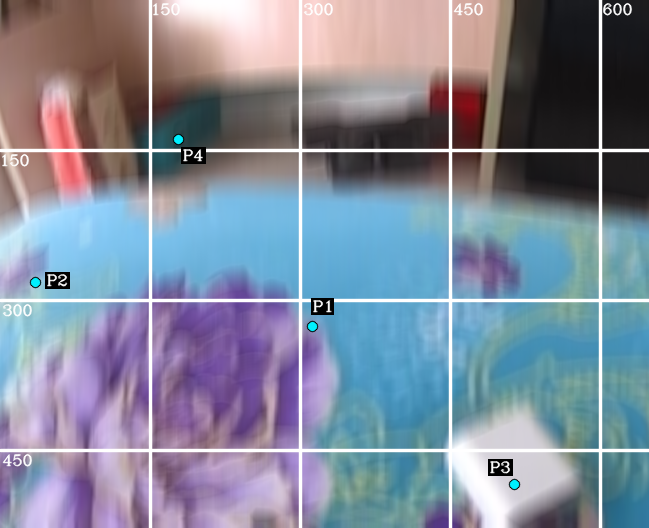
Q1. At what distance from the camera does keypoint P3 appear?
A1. About 168 millimeters

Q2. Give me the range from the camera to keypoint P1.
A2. About 279 millimeters

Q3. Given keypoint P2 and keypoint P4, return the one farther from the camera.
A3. Keypoint P4

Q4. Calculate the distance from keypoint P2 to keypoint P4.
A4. About 1232 millimeters

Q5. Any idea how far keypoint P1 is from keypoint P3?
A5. About 141 millimeters

